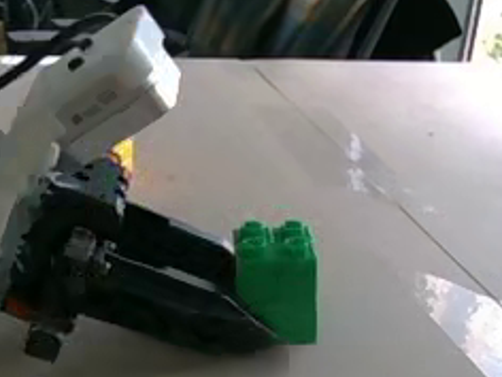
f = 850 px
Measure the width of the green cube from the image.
Approximately 1.3 in.

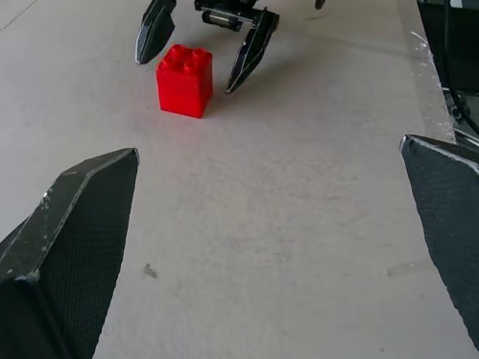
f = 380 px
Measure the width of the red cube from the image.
Approximately 1.6 in.

